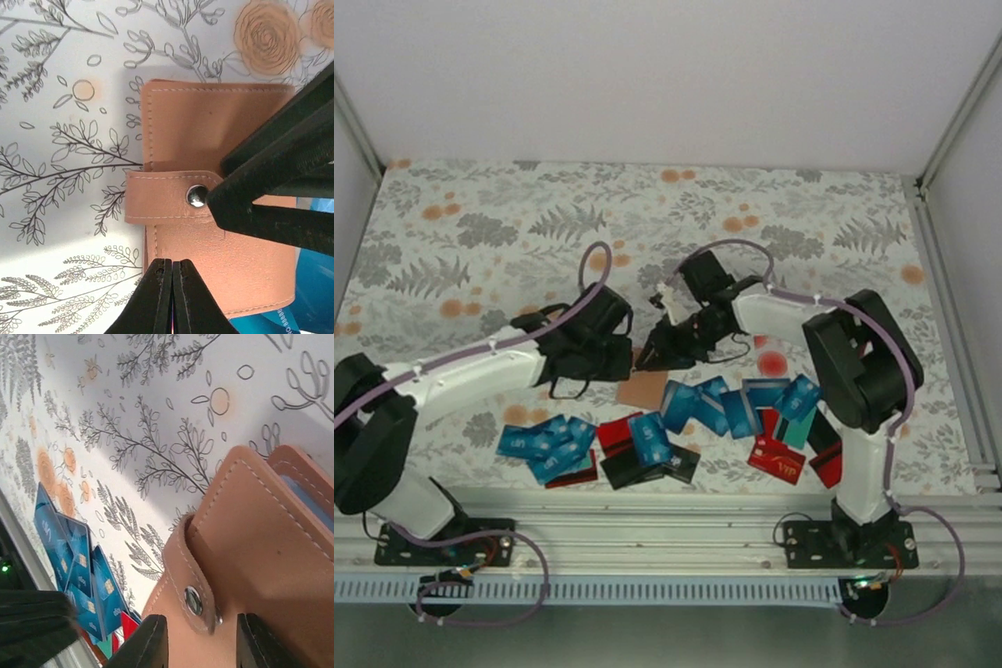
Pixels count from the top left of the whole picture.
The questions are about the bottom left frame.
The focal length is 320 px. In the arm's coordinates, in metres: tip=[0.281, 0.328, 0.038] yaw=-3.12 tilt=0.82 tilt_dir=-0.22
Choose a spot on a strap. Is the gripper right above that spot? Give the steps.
Strap: pixel (181, 581)
Spot straight below the gripper: (214, 625)
Error right in the picture ≈ -0.016 m
Error up in the picture ≈ 0.009 m
Picture right, in the arm's axes = (cos(yaw), sin(yaw)) = (cos(-3.12), sin(-3.12)) = (-1.000, -0.022)
Picture up, in the arm's axes = (-sin(yaw), cos(yaw)) = (0.022, -1.000)
Move = error right * picture right + error up * picture up = -0.016 * (-1.000, -0.022) + 0.009 * (0.022, -1.000) = (0.016, -0.009) m
Target = tip + move = (0.281, 0.328) + (0.016, -0.009) = (0.297, 0.319) m
Length of the move = sqrt(0.016^2 + (-0.009)^2) = 0.018 m
Lined up (within 0.02 m)? 0.018 < 0.02, so yes
